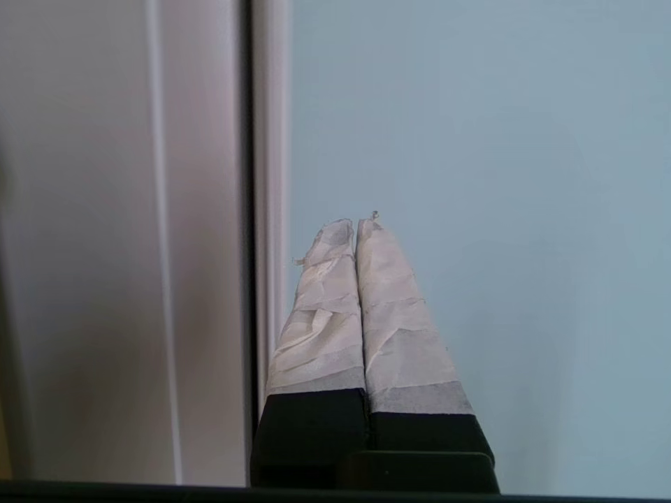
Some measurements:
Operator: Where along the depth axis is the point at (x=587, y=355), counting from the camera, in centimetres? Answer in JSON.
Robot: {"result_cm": 44.3}
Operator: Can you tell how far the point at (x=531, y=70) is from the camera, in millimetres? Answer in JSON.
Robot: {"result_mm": 377}
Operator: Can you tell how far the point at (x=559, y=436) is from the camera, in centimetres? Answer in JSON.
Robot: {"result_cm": 47.2}
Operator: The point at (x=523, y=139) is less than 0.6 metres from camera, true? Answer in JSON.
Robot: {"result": true}
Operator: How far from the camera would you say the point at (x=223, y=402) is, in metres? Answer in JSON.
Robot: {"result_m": 0.371}
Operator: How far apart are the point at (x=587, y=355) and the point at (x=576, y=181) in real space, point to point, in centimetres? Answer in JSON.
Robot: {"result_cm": 16.7}
